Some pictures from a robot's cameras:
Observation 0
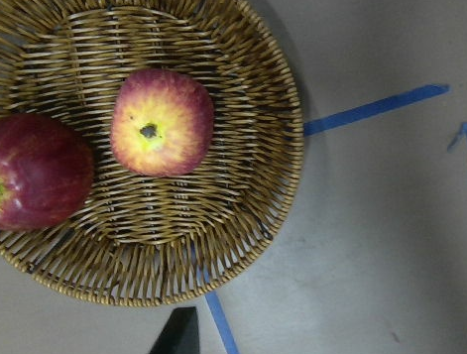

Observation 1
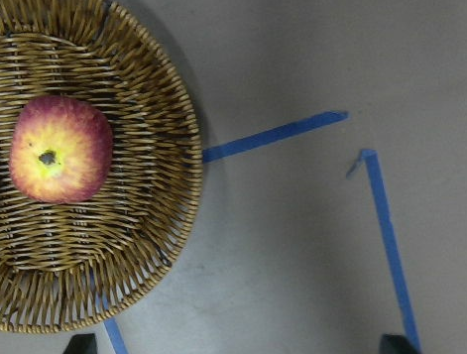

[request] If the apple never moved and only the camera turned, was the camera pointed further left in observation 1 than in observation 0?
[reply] No
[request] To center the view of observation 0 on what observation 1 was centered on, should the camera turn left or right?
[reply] Right
